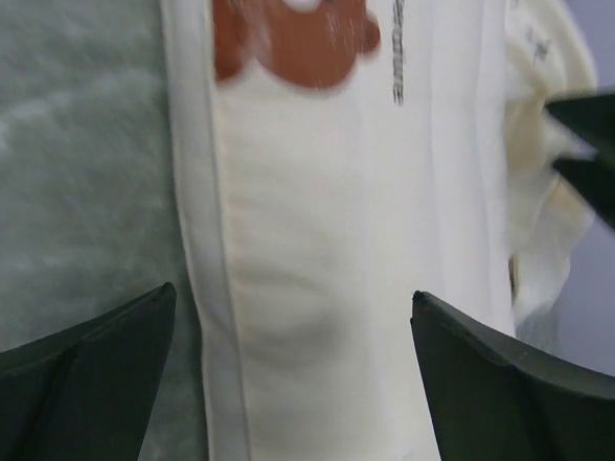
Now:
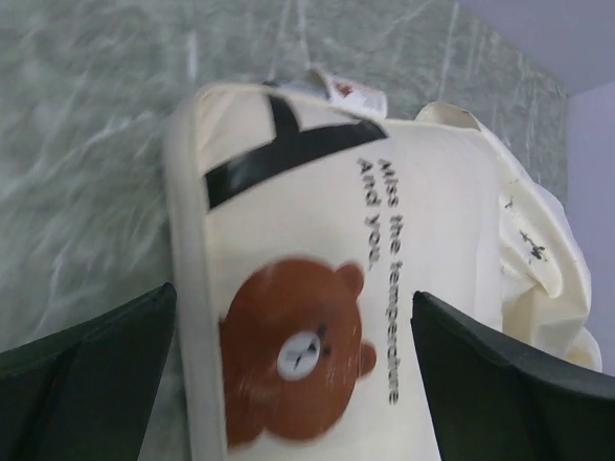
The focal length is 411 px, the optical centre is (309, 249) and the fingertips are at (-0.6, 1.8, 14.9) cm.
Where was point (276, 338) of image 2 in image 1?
out of view
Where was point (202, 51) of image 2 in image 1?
out of view
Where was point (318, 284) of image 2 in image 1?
out of view
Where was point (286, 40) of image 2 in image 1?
out of view
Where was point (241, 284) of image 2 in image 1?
out of view
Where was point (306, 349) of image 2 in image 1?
out of view
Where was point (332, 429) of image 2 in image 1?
[331, 95]
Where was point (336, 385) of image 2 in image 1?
[337, 41]
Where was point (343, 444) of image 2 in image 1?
[343, 121]
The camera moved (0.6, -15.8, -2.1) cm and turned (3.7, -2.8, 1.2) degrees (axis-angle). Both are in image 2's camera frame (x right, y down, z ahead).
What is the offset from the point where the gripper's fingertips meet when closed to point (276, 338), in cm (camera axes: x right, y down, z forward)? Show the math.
Match in image 1: out of view, so can't triangulate
Depth ≈ 19.5 cm
Right of the camera = (x - centre x) · depth / focal length = (276 - 309) · 19.5 / 411 = -1.6 cm
Down from the camera = (y - centre y) · depth / focal length = (338 - 249) · 19.5 / 411 = 4.2 cm
Offset = (right, down, depth) - fingertips = (-1.6, 4.2, 19.5) - (-0.6, 1.8, 14.9) = (-1.0, 2.4, 4.6) cm
Would closing now pinch that exact spot? no
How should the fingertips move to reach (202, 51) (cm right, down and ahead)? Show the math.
Match in image 1: out of view, so can't triangulate
Depth ≈ 27.3 cm
Right of the camera ≈ -7.2 cm
Down from the camera ≈ -13.3 cm
Offset = (right, down, depth) - fingertips = (-7.2, -13.3, 27.3) - (-0.6, 1.8, 14.9) = (-6.6, -15.1, 12.4) cm
Would closing now pinch that exact spot? no
